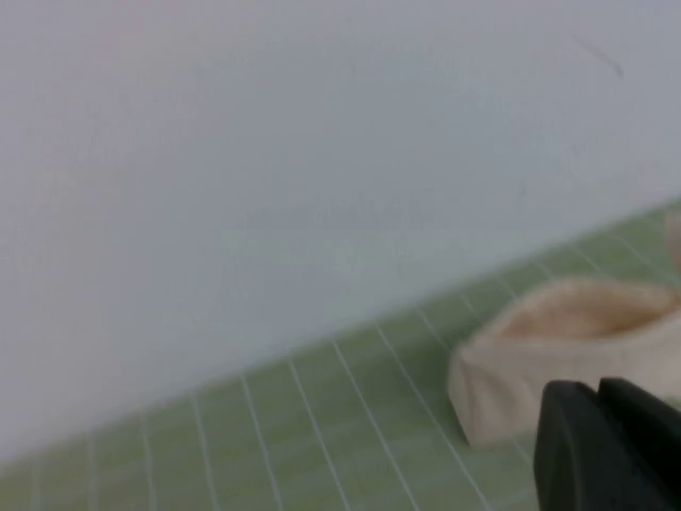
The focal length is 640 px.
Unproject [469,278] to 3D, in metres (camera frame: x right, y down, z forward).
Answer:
(0.148, 0.016, 0.713)

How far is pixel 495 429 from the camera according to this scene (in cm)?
51.0

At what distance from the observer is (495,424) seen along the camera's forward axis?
50.7cm

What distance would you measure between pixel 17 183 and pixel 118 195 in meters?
0.072

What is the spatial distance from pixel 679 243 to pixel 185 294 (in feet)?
1.701

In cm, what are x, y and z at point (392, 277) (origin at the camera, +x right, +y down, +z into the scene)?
(5.8, 1.4, 67.3)

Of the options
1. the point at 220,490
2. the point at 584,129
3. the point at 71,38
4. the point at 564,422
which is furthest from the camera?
the point at 584,129

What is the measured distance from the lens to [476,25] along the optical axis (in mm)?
546

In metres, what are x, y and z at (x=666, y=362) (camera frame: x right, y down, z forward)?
(0.250, 0.075, 0.490)

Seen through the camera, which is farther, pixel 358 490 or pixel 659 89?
pixel 659 89

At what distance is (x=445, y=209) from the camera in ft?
2.119

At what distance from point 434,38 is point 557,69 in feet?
0.451

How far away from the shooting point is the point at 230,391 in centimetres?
62.9

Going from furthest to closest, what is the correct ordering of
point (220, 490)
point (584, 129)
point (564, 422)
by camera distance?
point (584, 129), point (220, 490), point (564, 422)

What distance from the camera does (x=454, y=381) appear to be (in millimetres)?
523

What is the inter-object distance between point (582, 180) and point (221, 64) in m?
0.408

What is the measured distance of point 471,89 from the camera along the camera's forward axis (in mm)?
580

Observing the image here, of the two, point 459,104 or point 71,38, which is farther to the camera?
point 459,104

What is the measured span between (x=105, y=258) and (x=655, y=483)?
0.520m

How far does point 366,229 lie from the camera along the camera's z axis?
0.625m

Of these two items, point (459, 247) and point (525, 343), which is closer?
point (525, 343)

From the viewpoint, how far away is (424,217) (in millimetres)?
643

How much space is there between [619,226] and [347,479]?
0.448 m
